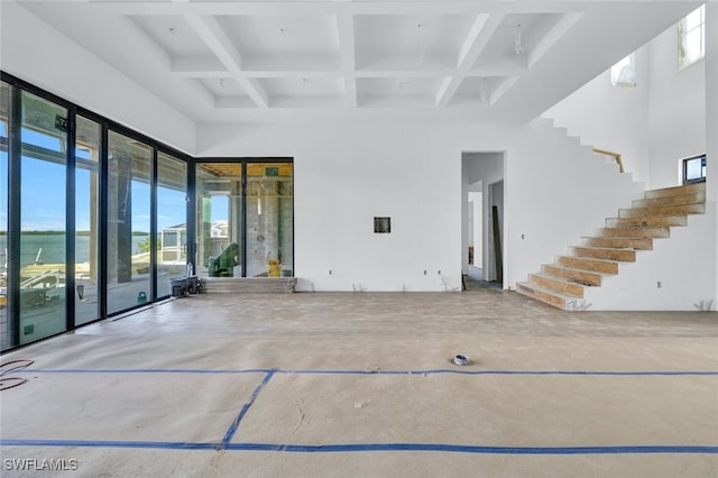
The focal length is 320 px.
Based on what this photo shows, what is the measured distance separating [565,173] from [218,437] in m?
8.04

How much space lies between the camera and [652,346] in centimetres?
352

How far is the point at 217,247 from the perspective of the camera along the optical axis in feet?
24.6

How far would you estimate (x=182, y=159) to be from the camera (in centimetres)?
700

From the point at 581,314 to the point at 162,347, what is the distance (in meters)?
5.88

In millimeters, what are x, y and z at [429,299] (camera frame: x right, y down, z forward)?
(1387, 1187, 6320)

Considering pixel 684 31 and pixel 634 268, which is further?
pixel 684 31

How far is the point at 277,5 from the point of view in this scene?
139 inches

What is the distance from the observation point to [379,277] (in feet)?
23.8

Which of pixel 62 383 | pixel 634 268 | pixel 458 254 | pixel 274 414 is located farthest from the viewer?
pixel 458 254

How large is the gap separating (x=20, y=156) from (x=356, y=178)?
526 cm

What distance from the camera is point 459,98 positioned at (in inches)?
248

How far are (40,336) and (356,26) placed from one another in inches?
217

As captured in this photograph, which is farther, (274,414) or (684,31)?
(684,31)

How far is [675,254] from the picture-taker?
17.6ft

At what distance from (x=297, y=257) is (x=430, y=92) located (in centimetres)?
442

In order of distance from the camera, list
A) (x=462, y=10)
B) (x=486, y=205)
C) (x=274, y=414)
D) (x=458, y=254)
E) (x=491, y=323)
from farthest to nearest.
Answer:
1. (x=486, y=205)
2. (x=458, y=254)
3. (x=491, y=323)
4. (x=462, y=10)
5. (x=274, y=414)

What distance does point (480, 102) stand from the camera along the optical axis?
625 centimetres

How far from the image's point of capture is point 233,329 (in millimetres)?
4289

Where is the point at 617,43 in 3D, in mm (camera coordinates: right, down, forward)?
(3316, -2510, 4098)

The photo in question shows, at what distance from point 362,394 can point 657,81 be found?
11123mm

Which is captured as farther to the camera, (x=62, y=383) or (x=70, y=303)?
(x=70, y=303)

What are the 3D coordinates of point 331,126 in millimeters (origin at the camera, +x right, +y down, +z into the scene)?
(-624, -2560, 7254)
